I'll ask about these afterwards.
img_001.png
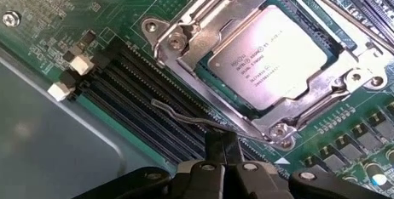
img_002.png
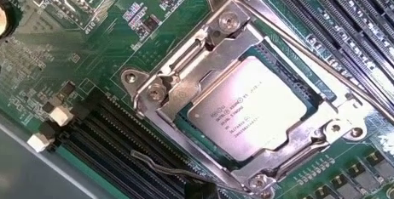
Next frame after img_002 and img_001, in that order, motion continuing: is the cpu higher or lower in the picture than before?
higher
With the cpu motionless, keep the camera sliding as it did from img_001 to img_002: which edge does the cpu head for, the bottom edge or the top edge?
the bottom edge
